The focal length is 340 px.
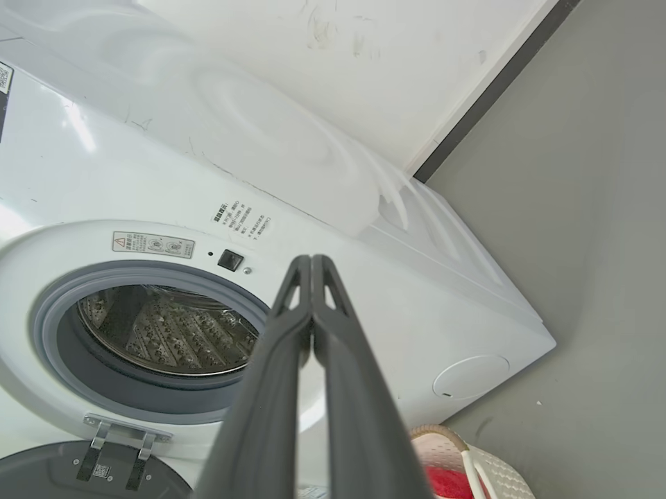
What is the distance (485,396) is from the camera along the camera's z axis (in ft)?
1.898

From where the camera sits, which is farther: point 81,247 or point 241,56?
point 241,56

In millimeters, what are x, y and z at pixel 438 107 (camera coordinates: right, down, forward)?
(262, -358, 873)

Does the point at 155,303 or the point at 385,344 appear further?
the point at 155,303

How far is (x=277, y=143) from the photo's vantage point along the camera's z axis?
43.6 centimetres

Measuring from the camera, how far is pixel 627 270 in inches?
19.16

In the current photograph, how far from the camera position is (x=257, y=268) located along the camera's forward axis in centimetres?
37.8

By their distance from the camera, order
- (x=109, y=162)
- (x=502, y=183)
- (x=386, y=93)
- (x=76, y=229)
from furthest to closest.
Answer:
(x=386, y=93)
(x=502, y=183)
(x=76, y=229)
(x=109, y=162)

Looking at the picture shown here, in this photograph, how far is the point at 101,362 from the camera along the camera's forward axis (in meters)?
0.523

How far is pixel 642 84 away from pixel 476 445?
2.120 ft

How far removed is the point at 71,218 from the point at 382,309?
13.17 inches

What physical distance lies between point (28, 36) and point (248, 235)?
0.250 metres

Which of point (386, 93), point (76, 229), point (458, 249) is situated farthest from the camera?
point (386, 93)

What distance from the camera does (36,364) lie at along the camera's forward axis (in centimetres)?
43.7

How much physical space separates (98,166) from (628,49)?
85.0 centimetres

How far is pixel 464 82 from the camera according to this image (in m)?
0.842

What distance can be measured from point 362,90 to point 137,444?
86.7 centimetres

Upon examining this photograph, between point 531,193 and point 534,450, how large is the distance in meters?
0.442

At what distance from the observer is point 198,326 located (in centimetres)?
81.7

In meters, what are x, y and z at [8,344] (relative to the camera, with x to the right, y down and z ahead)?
(-0.424, 0.126, 0.408)

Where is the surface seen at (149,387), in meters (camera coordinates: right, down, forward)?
(-0.311, 0.235, 0.558)

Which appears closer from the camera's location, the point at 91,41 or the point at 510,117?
the point at 91,41

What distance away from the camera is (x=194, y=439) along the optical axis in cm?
58.3
